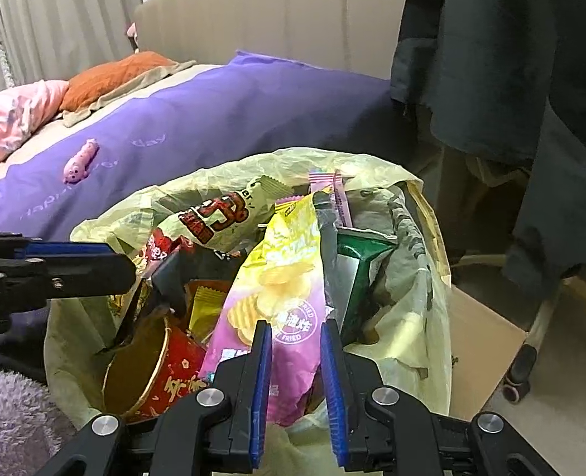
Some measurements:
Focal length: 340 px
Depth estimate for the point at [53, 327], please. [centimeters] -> about 15.2 centimetres
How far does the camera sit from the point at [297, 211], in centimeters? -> about 19.1 centimetres
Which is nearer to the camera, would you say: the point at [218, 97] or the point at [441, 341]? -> the point at [441, 341]
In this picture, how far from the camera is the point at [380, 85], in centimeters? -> about 56.0 centimetres
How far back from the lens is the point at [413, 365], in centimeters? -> about 11.9 centimetres
